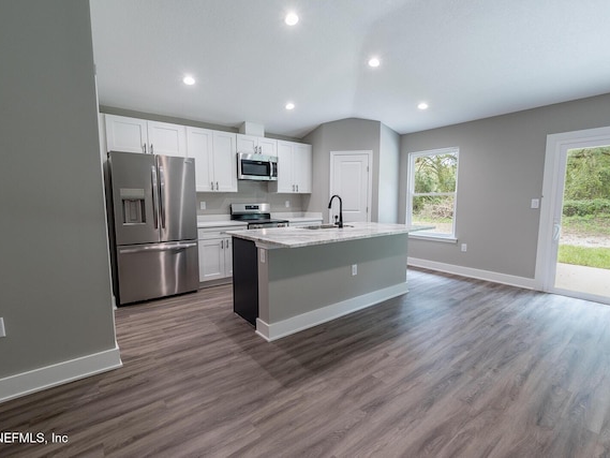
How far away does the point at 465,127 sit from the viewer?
179 inches

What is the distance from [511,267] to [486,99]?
7.84ft

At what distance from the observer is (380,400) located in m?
1.74

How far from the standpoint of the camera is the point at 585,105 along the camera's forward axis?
3.49m

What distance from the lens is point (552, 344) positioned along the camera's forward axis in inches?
97.7

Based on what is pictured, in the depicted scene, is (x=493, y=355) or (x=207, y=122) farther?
(x=207, y=122)

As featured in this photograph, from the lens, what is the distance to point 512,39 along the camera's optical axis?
264 cm

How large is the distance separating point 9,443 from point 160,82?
3329 mm

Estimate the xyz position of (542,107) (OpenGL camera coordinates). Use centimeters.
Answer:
(312, 160, -380)

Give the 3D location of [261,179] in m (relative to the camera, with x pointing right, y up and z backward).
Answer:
(-0.75, 0.83, -4.65)

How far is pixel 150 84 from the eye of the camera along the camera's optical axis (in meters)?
3.18

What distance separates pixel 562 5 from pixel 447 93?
146cm

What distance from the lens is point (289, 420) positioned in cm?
155

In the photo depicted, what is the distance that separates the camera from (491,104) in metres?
3.88

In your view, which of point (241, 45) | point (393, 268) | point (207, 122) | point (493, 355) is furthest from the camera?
point (207, 122)

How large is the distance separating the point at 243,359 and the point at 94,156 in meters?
1.81

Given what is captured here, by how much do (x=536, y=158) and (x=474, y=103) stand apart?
1.11 meters

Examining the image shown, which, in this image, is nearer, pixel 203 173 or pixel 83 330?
pixel 83 330

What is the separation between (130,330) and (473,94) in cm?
479

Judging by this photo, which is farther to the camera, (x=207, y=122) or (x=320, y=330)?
(x=207, y=122)

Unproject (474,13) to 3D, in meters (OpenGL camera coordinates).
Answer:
(1.42, 1.82, -2.41)

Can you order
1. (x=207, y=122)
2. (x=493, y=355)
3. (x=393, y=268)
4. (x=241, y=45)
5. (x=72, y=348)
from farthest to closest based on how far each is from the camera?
(x=207, y=122), (x=393, y=268), (x=241, y=45), (x=493, y=355), (x=72, y=348)

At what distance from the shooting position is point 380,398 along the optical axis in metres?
1.76
